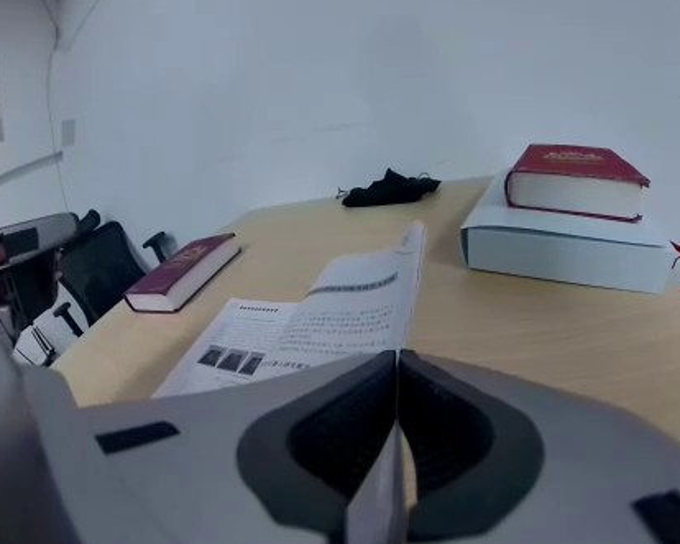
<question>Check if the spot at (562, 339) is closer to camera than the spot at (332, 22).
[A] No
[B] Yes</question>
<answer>B</answer>
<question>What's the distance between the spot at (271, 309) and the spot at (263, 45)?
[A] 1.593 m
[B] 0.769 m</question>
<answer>B</answer>
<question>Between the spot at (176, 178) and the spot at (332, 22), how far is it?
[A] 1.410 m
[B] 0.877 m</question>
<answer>B</answer>
